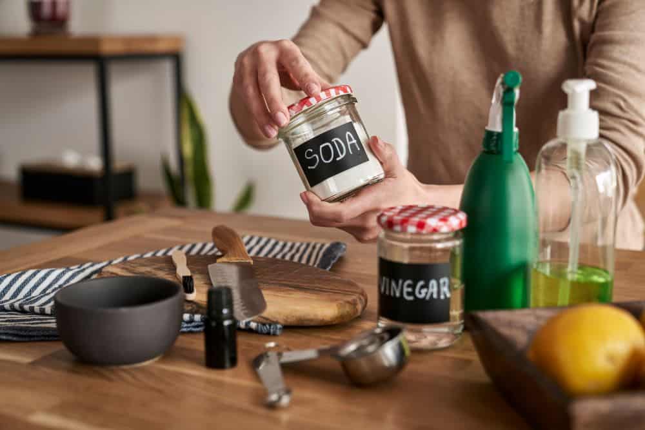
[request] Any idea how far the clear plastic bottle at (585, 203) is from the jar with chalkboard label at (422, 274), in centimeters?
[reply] roughly 16.9 centimeters
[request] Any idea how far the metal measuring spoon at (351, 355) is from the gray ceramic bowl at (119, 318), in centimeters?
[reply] roughly 18.6 centimeters
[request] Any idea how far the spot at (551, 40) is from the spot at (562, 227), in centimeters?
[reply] roughly 52.7 centimeters
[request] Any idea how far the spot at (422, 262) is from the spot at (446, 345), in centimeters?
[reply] roughly 8.8 centimeters
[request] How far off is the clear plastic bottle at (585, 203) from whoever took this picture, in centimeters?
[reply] roughly 105.3 centimeters
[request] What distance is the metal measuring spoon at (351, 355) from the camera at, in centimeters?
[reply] roughly 96.0 centimeters
